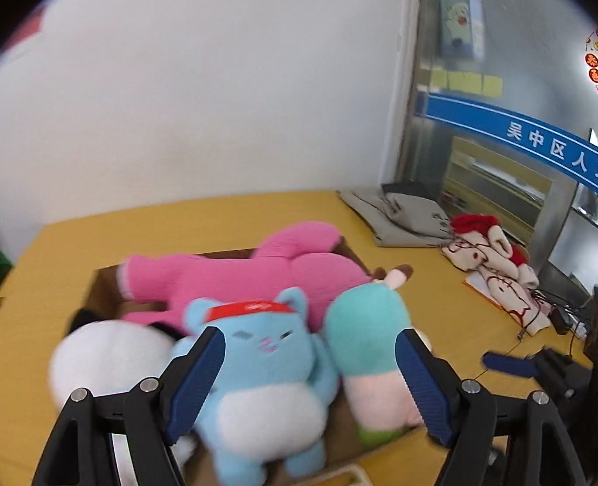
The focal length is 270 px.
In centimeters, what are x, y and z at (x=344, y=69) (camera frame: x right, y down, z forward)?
(14.7, -58.1, 75.1)

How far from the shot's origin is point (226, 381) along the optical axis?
199 mm

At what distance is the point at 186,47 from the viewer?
1.854 ft

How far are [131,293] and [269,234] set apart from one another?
38.8cm

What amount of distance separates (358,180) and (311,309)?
78.3cm

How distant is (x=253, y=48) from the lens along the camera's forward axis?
0.632 metres

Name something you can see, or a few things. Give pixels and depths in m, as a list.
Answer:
- blue cat (263, 369): 0.204 m
- box (103, 286): 0.351 m

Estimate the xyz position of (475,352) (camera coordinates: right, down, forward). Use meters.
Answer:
(0.308, 0.188, 0.366)

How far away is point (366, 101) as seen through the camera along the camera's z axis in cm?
83.6

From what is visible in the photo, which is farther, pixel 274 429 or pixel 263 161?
pixel 263 161

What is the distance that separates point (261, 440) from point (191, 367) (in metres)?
0.151

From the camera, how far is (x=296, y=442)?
0.617 ft

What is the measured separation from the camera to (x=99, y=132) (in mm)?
588

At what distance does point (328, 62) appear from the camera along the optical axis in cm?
72.1

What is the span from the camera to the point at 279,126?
79.4cm

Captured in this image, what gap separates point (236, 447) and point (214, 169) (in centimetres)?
77.2

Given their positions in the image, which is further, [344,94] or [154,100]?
[344,94]

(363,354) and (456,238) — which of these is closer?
(363,354)
